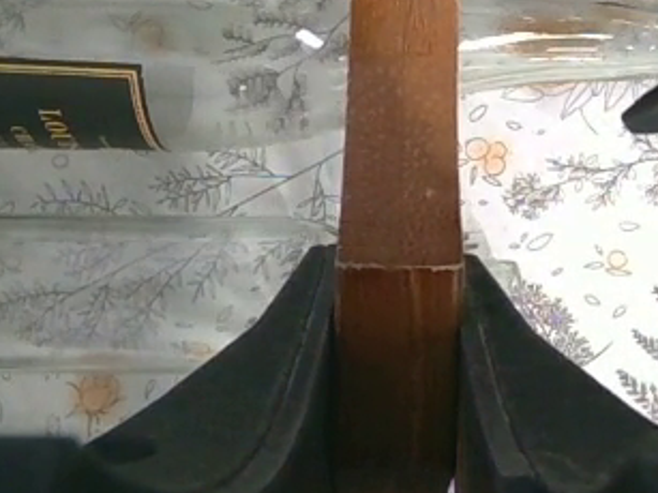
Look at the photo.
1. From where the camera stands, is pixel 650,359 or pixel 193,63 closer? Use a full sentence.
Out of pixel 650,359 and pixel 193,63, closest to the camera is pixel 193,63.
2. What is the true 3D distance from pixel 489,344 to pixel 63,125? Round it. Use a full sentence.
As the crow flies, pixel 489,344 to pixel 63,125 is 20 centimeters.
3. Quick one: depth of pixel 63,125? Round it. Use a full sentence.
Along the camera's viewing axis, pixel 63,125 is 28 centimeters out.
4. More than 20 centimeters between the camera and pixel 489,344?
no
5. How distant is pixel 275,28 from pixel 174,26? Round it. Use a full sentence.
As the crow flies, pixel 174,26 to pixel 275,28 is 3 centimeters.
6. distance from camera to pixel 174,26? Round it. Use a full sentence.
Pixel 174,26 appears at a camera distance of 27 centimeters.
